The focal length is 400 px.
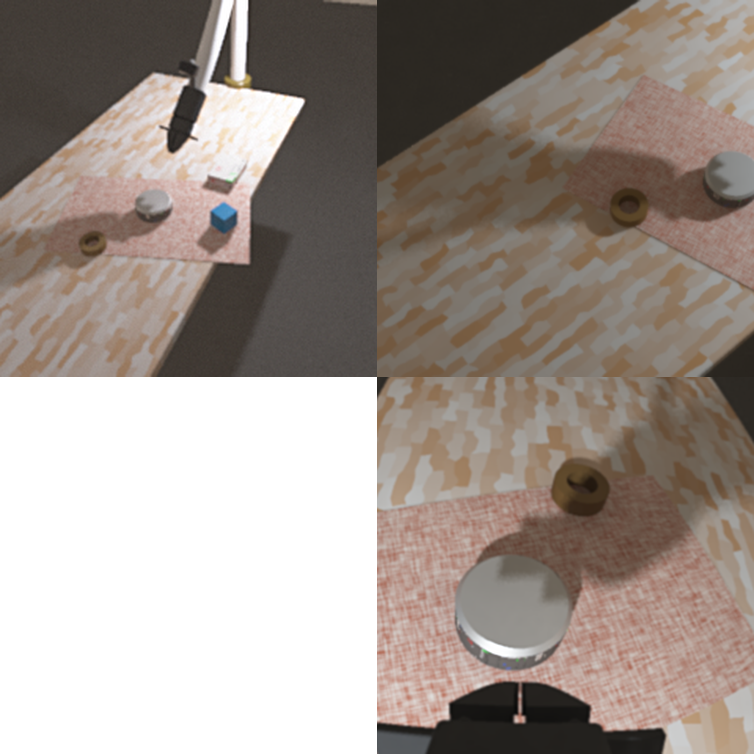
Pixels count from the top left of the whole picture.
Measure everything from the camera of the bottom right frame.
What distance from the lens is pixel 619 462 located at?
46.0 centimetres

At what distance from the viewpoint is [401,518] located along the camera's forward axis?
1.123 feet

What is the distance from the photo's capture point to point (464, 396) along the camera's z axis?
480 mm

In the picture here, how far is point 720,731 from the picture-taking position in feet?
0.959

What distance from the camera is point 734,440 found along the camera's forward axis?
56.8 cm

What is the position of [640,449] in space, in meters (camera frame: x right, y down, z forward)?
(0.096, -0.145, 0.487)

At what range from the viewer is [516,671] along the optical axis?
28.6cm

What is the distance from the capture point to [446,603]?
304 mm

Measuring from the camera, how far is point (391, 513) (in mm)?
343

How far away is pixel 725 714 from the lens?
0.303 metres
